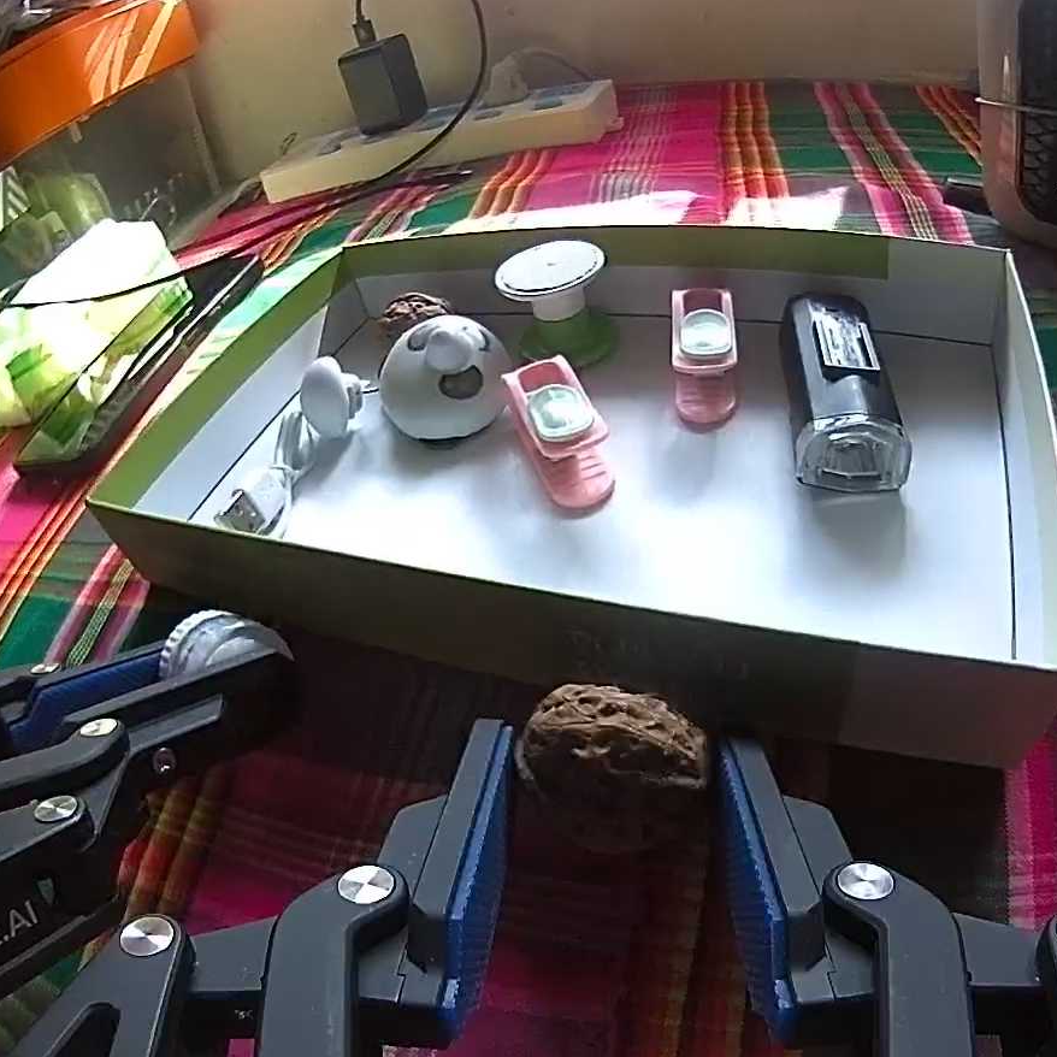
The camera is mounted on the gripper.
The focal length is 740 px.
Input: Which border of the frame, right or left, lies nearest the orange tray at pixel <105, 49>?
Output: left
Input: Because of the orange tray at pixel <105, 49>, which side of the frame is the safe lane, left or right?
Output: right
